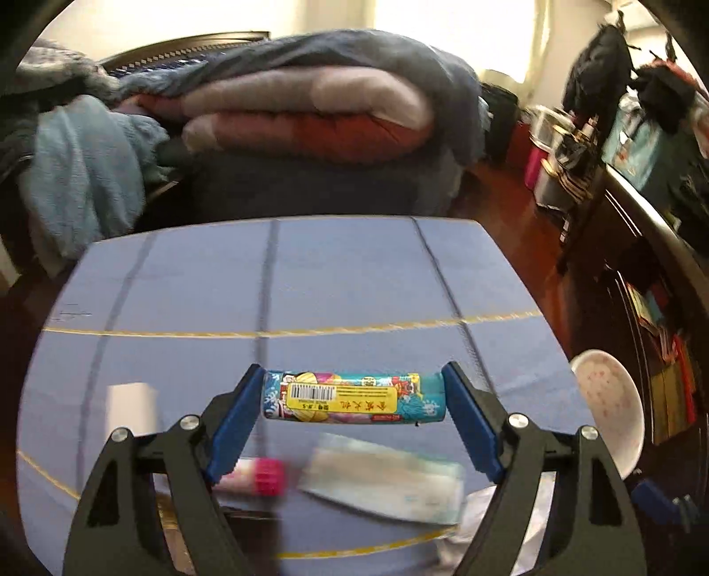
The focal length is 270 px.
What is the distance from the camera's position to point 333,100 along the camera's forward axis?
1.107 ft

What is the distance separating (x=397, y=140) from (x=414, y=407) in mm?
352

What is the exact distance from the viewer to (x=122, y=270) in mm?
230

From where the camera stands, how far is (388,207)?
419 mm

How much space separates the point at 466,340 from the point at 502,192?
6.342 ft

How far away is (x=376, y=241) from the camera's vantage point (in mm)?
290

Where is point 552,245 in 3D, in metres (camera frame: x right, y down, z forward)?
(1.186, -0.294, 1.313)

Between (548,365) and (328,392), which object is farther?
(548,365)

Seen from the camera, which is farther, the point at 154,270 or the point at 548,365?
the point at 154,270

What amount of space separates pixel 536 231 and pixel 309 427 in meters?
1.76

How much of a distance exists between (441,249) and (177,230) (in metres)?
0.32

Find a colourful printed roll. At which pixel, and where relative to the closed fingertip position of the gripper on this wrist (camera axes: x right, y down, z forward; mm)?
(355, 397), offset (0, 7, -26)

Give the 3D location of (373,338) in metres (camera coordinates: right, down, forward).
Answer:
(0.014, 0.034, 0.208)

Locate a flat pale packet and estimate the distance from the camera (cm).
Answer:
[390,483], 12.6 cm

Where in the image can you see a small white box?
(131, 408)

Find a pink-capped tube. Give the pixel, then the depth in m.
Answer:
[262,476], 0.116 m

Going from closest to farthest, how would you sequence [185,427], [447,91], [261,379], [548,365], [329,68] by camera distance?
[185,427] → [261,379] → [548,365] → [447,91] → [329,68]

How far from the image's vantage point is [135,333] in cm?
18.4

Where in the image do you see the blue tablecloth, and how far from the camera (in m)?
(310,275), 0.247 m

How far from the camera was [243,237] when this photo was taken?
10.96 inches

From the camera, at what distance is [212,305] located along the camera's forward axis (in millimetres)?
214

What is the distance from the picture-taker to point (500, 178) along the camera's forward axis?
1879 mm
